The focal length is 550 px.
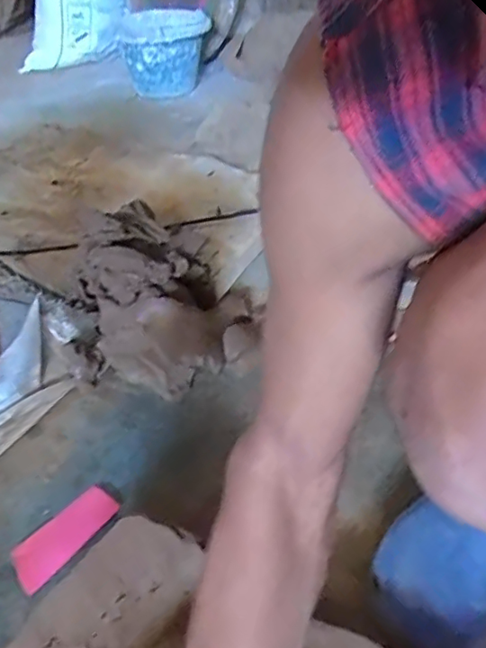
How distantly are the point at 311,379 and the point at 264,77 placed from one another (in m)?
1.278

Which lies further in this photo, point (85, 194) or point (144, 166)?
point (144, 166)

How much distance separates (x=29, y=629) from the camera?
16.37 inches

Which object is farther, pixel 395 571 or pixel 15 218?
pixel 15 218

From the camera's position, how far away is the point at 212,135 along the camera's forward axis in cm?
112.8

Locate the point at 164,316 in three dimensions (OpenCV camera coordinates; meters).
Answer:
(-0.096, -0.009, 0.669)

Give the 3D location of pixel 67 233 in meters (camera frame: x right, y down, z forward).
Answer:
(-0.306, -0.157, 0.945)

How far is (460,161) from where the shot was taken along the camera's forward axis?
0.682 feet

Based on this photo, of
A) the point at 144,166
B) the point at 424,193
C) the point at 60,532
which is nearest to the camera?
the point at 424,193

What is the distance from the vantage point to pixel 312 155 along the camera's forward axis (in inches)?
9.17

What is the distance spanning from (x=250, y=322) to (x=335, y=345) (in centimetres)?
43.8

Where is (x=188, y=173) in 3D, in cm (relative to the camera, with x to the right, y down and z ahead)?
(-10.6, -29.3, 106.3)

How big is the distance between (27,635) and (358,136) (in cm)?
41.9

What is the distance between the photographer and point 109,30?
1.511 m

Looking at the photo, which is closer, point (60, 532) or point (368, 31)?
point (368, 31)

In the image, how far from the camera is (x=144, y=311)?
26.28 inches

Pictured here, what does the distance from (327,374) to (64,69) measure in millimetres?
1469

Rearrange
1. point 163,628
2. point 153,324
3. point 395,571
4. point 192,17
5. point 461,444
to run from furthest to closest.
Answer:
1. point 192,17
2. point 153,324
3. point 395,571
4. point 163,628
5. point 461,444

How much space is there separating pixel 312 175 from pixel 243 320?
0.510 m

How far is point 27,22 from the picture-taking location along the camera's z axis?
1.925 metres

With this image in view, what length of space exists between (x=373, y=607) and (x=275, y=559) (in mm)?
175

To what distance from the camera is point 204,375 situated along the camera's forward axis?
69.4 cm

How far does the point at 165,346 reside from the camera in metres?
0.669
